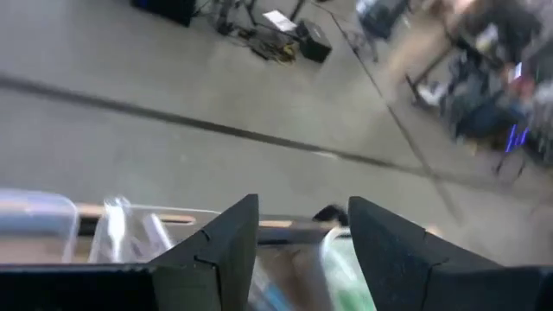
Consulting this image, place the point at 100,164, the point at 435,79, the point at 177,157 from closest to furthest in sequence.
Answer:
the point at 100,164 < the point at 177,157 < the point at 435,79

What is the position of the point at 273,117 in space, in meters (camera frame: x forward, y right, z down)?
(2.136, -0.042, -0.313)

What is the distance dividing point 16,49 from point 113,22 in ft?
2.234

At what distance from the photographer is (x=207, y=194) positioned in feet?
4.706

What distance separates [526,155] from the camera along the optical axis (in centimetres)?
422.3

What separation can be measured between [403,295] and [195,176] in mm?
1480

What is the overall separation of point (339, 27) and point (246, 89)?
9.571 feet

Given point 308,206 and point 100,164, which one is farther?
point 308,206

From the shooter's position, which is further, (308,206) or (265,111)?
(265,111)

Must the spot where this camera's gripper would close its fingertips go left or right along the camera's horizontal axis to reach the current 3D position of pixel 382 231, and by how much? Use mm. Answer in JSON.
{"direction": "right", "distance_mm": 19}

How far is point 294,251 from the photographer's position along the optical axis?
1.449ft

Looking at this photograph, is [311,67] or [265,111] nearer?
[265,111]

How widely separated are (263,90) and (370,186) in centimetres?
114.6

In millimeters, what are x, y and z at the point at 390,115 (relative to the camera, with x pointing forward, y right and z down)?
(3169, 1272, -486)

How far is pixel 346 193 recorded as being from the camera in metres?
1.952

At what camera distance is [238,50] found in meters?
2.537

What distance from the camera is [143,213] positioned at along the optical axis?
30.9 centimetres

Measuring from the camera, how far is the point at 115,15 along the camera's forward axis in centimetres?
202.3

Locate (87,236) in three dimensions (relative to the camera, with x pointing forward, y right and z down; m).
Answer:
(0.321, -0.222, 0.091)

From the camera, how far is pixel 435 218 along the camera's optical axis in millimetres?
2272

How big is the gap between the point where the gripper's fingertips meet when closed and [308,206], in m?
1.626

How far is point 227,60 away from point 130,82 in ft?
2.902

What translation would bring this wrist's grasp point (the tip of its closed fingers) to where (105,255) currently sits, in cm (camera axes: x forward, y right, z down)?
(19.0, -19.7, 8.6)

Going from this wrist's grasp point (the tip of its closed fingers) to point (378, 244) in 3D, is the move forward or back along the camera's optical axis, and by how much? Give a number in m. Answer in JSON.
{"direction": "back", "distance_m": 0.028}

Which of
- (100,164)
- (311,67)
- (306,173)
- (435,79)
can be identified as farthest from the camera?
(435,79)

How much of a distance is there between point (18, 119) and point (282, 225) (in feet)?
4.761

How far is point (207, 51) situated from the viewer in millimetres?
2286
